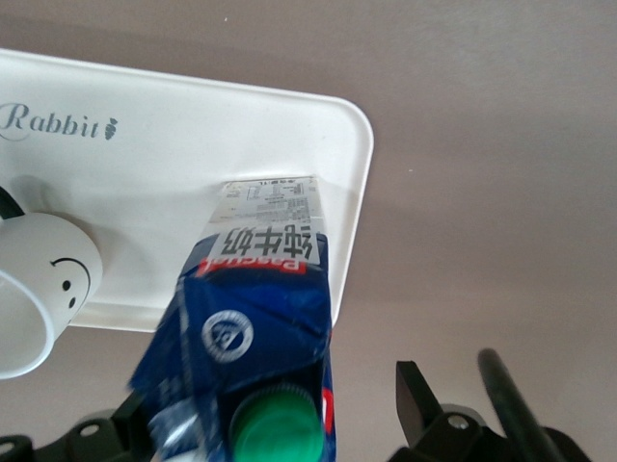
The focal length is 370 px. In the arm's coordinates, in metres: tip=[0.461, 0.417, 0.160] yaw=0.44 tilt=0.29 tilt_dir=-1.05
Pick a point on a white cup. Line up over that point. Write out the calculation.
White cup: at (50, 262)
Spot straight below the gripper: (291, 226)
Gap right in the image ≈ -0.161 m
Gap up in the image ≈ 0.004 m
Image right, in the arm's axes = (cos(yaw), sin(yaw)) = (cos(0.44), sin(0.44)) = (0.905, 0.426)
Image up, in the arm's axes = (-sin(yaw), cos(yaw)) = (-0.426, 0.905)
Move = gap right * image right + gap up * image up = -0.161 * (0.905, 0.426) + 0.004 * (-0.426, 0.905) = (-0.147, -0.065) m
Target = tip + move = (0.461, 0.417) + (-0.147, -0.065) = (0.314, 0.352) m
Length of the move = sqrt((-0.147)^2 + (-0.065)^2) = 0.161 m
Already lined up (within 0.02 m)? 0.161 >= 0.02, so no
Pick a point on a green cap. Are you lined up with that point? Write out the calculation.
Green cap: at (277, 425)
Spot straight below the gripper: (291, 226)
Gap right in the image ≈ -0.001 m
Gap up in the image ≈ 0.027 m, after correcting for the viewing angle (in raw pixels, the point is below the landing spot)
Image right, in the arm's axes = (cos(yaw), sin(yaw)) = (cos(0.44), sin(0.44)) = (0.905, 0.426)
Image up, in the arm's axes = (-sin(yaw), cos(yaw)) = (-0.426, 0.905)
Move = gap right * image right + gap up * image up = -0.001 * (0.905, 0.426) + 0.027 * (-0.426, 0.905) = (-0.012, 0.024) m
Target = tip + move = (0.461, 0.417) + (-0.012, 0.024) = (0.449, 0.441) m
Length of the move = sqrt((-0.012)^2 + 0.024^2) = 0.027 m
Lined up (within 0.02 m)? 0.027 >= 0.02, so no
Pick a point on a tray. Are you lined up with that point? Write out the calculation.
Tray: at (127, 153)
Spot straight below the gripper: (291, 226)
Gap right in the image ≈ -0.120 m
Gap up in the image ≈ 0.065 m
Image right, in the arm's axes = (cos(yaw), sin(yaw)) = (cos(0.44), sin(0.44)) = (0.905, 0.426)
Image up, in the arm's axes = (-sin(yaw), cos(yaw)) = (-0.426, 0.905)
Move = gap right * image right + gap up * image up = -0.120 * (0.905, 0.426) + 0.065 * (-0.426, 0.905) = (-0.136, 0.008) m
Target = tip + move = (0.461, 0.417) + (-0.136, 0.008) = (0.325, 0.425) m
Length of the move = sqrt((-0.136)^2 + 0.008^2) = 0.136 m
Lined up (within 0.02 m)? 0.136 >= 0.02, so no
